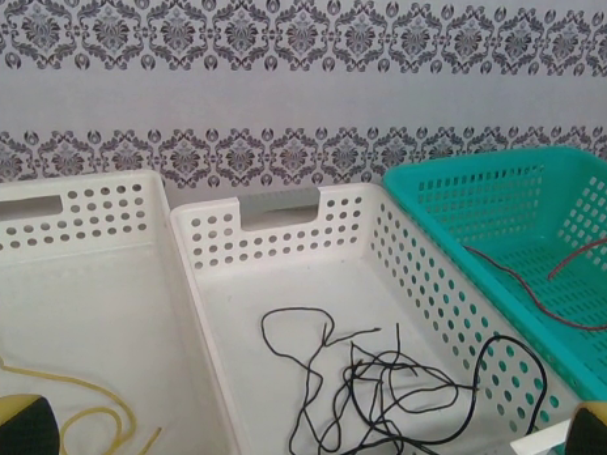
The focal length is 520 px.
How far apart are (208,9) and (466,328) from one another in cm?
36.4

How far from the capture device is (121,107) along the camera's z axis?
51.5cm

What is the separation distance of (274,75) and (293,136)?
0.07m

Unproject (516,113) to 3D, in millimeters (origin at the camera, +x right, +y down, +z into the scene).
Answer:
(251, -135, 606)

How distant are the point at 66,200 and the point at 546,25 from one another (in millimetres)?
527

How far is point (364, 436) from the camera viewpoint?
1.215 feet

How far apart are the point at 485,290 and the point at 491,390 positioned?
0.265ft

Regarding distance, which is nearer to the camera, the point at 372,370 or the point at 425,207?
the point at 372,370

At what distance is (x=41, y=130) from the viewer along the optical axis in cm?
51.2

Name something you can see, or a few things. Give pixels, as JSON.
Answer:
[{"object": "black cable", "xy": [382, 396]}]

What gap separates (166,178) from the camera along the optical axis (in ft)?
1.86

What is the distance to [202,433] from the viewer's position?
1.193 feet

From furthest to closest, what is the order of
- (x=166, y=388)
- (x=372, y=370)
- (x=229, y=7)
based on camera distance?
(x=229, y=7)
(x=372, y=370)
(x=166, y=388)

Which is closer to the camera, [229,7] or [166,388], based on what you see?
[166,388]

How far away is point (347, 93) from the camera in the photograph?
0.55 meters

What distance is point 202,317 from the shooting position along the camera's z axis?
0.35 m

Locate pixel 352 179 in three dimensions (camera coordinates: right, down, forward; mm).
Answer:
(58, -57, 614)

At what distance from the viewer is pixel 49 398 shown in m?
0.38
